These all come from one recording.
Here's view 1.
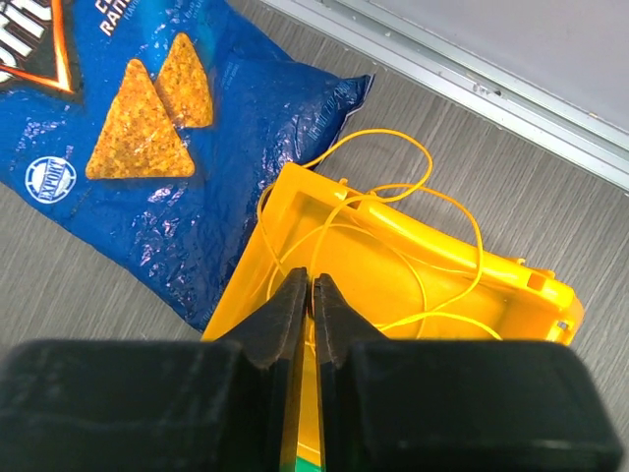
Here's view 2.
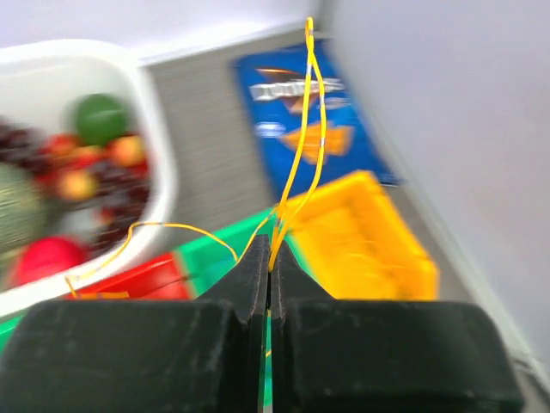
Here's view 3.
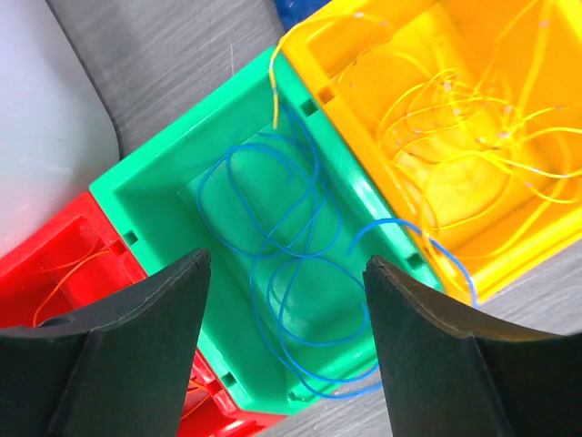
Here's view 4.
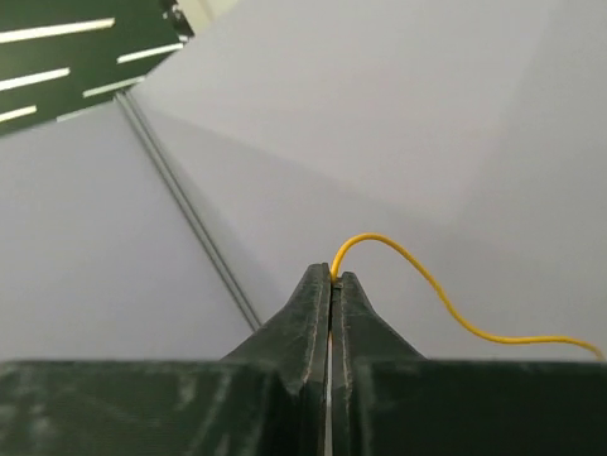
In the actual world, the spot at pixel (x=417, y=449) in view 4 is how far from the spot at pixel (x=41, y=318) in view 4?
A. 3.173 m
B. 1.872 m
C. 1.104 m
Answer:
C. 1.104 m
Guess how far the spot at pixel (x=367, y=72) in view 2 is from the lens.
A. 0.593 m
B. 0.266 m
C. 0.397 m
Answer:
A. 0.593 m
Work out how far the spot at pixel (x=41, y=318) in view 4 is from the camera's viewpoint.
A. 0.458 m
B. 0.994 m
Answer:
B. 0.994 m
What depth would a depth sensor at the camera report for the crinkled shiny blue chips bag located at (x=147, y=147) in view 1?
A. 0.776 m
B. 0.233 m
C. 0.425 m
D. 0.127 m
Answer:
B. 0.233 m
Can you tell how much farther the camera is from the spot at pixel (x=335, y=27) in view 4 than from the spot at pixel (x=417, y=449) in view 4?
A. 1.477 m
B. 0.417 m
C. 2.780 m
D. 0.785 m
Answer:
D. 0.785 m
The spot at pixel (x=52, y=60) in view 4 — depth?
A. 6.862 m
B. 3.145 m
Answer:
B. 3.145 m
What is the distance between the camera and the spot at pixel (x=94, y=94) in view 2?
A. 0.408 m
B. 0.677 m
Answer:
A. 0.408 m
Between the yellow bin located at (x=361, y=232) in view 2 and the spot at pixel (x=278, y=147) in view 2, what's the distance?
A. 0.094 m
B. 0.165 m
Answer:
B. 0.165 m
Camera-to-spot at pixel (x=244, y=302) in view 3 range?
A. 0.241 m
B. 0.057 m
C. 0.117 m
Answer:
A. 0.241 m
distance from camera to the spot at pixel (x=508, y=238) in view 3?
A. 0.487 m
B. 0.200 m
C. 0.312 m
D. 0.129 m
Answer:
B. 0.200 m
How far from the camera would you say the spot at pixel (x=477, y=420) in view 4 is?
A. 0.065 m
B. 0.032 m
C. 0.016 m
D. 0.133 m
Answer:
B. 0.032 m
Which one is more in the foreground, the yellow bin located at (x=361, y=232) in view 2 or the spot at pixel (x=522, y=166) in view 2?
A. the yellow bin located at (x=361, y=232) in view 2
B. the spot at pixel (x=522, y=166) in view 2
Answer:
B. the spot at pixel (x=522, y=166) in view 2
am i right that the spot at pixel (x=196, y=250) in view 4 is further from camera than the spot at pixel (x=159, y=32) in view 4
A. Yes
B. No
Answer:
B. No
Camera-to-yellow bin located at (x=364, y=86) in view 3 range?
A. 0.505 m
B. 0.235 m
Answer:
B. 0.235 m
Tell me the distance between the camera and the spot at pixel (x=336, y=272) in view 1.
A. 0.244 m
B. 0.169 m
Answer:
A. 0.244 m
